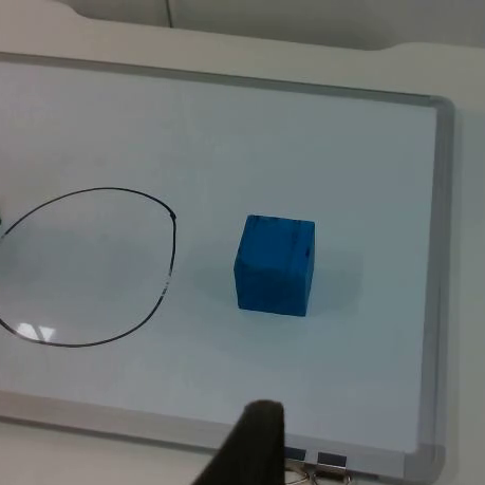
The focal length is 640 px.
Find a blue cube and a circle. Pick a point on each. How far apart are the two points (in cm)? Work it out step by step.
Blue cube: pixel (275, 258), depth ≈ 43.7 cm
Circle: pixel (77, 274), depth ≈ 49.5 cm
Gap across the image ≈ 15.4 cm
Depth gap = 49.5 − 43.7 = 5.8 cm
Distance = √(gap across the image² + depth gap²) = √(15.4² + 5.8²) = 16.5 cm
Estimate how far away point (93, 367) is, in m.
0.443
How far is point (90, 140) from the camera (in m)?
0.598
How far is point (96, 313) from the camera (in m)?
0.471
